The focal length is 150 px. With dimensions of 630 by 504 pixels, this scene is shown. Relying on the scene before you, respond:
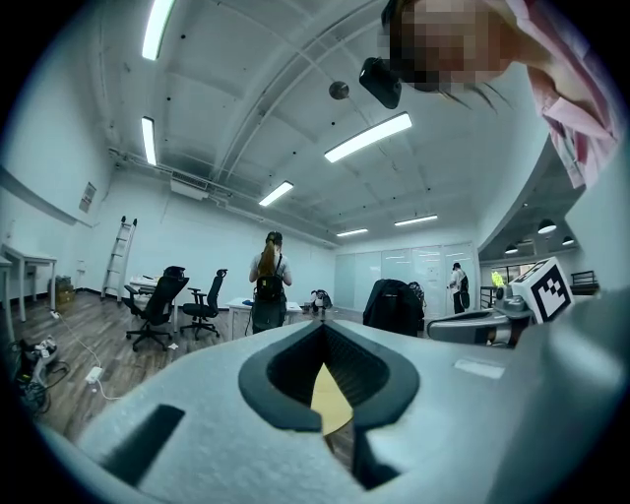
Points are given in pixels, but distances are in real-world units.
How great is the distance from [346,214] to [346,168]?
2315 mm

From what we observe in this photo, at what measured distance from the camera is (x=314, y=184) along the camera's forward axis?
12.524 feet

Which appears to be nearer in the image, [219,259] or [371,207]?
[219,259]

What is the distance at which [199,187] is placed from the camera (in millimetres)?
2758

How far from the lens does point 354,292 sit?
5.488 metres

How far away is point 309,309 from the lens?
15.656ft

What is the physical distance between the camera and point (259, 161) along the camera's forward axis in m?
2.963

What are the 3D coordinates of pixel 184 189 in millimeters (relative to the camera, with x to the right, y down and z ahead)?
(-3109, -1428, 2655)

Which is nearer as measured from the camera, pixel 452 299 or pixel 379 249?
pixel 452 299

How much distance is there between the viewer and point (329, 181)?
145.07 inches

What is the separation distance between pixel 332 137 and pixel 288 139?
0.810m

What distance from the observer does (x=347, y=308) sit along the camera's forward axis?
548.5 cm

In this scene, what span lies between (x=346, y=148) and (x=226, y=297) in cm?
421.1

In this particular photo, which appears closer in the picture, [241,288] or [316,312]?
[241,288]

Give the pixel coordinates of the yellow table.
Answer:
(331, 400)

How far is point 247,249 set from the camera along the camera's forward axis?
4.098 meters

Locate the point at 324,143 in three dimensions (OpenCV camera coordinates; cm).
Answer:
(13.5, -205.9, 249.4)

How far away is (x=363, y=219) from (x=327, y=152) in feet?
13.758
